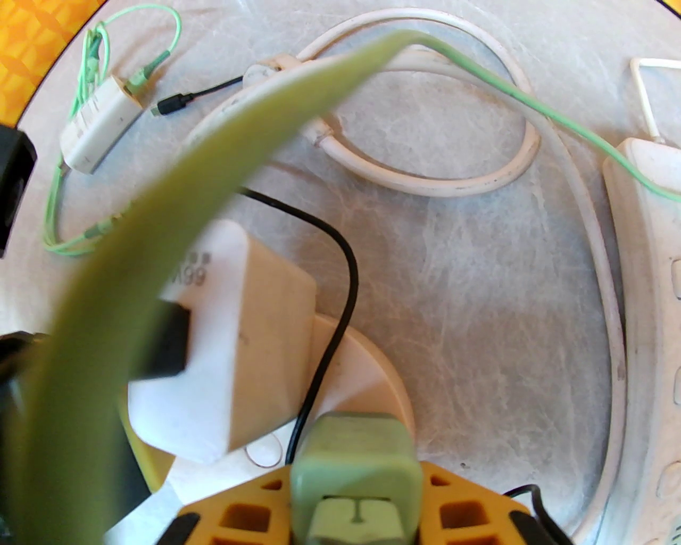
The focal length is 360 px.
Work out how far the green plug at (351, 452) is from the camera's viewpoint. Use mm. Return JSON.
Answer: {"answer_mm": 64}
What's the range from the camera to the spot at (276, 43) (mm)? Return JSON.
Answer: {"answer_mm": 171}
At what distance from the camera does the spot at (415, 232) appear (mm)? Return JSON.
Answer: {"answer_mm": 143}
In this picture, how far from the camera is the spot at (158, 419) (mm)? Return JSON.
Answer: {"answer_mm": 66}
What's the spatial distance between the green plug at (351, 452) and the spot at (158, 419) (mm)? Return JSON.
Answer: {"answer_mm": 42}
Camera distance of the spot at (188, 8) (mm)? Return JSON.
Answer: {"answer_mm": 198}
